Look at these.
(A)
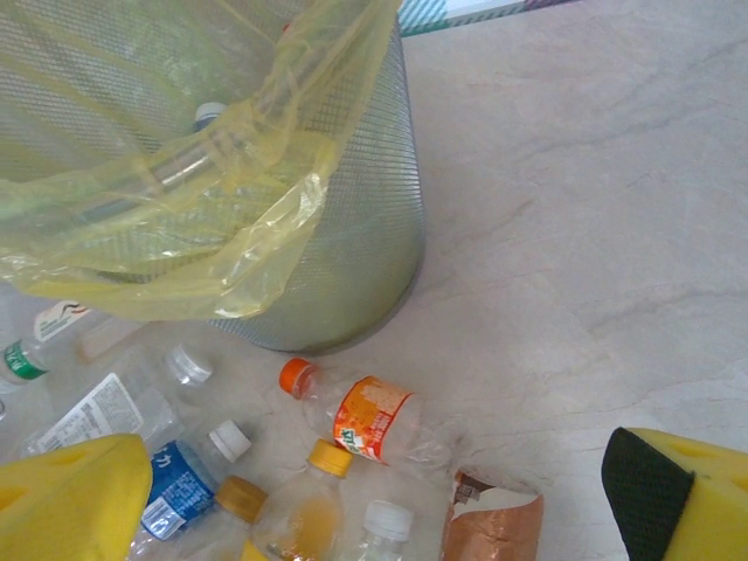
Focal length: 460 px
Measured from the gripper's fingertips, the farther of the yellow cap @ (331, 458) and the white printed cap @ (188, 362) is the white printed cap.
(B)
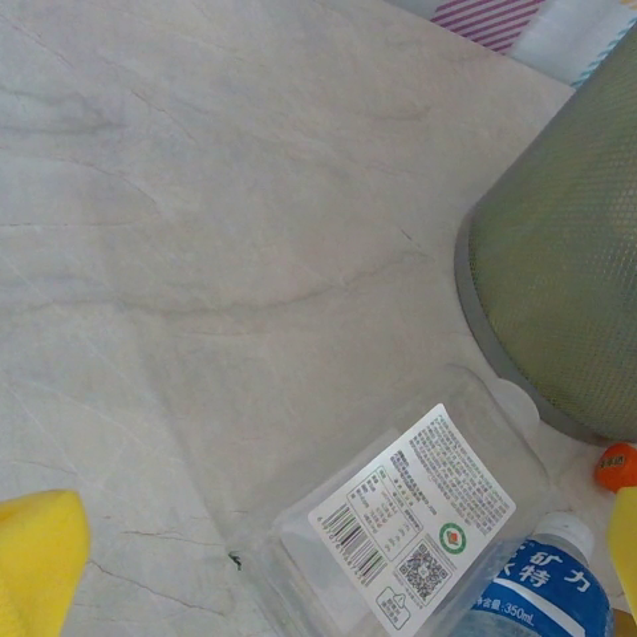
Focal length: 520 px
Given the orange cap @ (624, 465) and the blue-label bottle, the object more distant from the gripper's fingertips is the orange cap.
